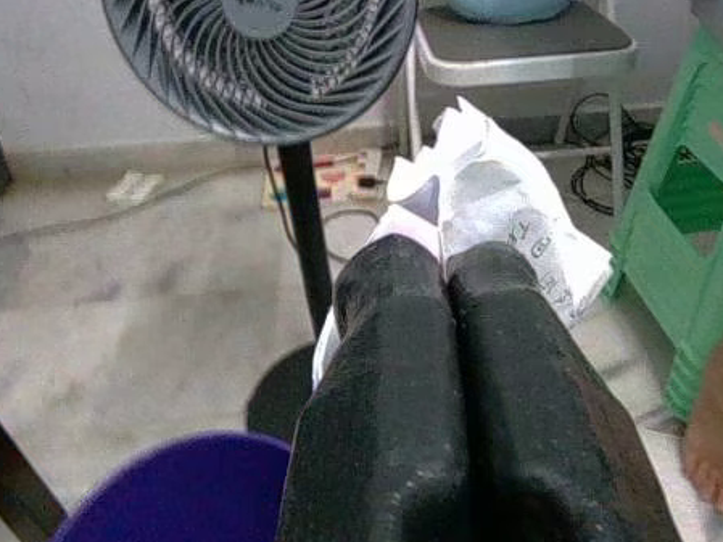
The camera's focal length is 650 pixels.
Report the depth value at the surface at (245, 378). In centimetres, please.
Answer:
Roughly 107.6 centimetres.
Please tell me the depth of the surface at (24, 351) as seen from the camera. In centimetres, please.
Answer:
Depth: 116.9 centimetres.
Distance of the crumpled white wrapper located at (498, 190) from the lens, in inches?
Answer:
The depth is 4.3 inches.
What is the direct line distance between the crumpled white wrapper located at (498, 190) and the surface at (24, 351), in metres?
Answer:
1.230 metres or so.
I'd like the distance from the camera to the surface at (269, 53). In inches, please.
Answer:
The surface at (269, 53) sits about 21.6 inches away.
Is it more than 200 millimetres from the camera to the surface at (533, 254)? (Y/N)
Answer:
N
